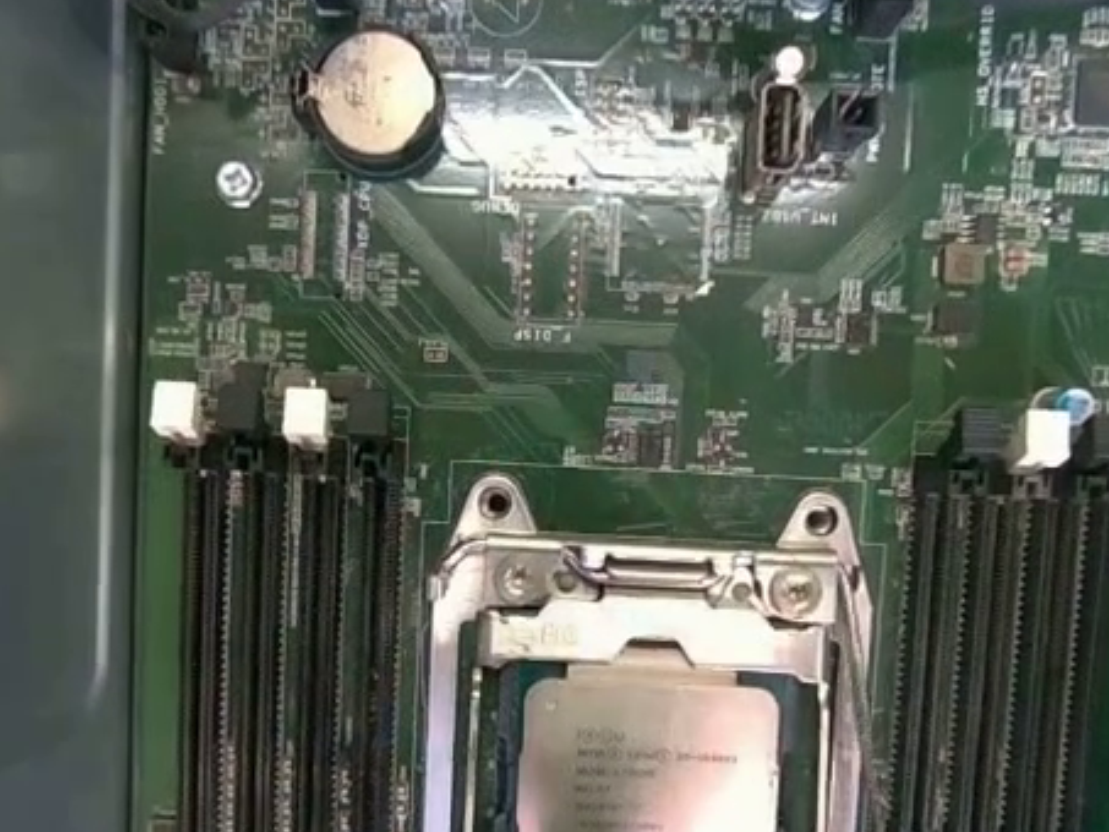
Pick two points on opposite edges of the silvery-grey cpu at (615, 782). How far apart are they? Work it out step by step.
Actual size: about 4.4 cm
Edge pixels: (520, 773), (776, 798)
Size in pixels = sqrt((776 - 520)^2 + (798 - 773)^2) = 257 px
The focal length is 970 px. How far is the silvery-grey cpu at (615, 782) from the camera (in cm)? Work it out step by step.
Depth = focal length * actual size / size in pixels = 970 * 4.4 / 257 = 16.6 cm
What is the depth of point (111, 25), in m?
0.157
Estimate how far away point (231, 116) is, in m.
0.166
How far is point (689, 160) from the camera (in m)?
0.166
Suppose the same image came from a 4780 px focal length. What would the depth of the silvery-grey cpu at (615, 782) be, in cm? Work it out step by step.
Depth = focal length * actual size / size in pixels = 4780 * 4.4 / 257 = 81.8 cm
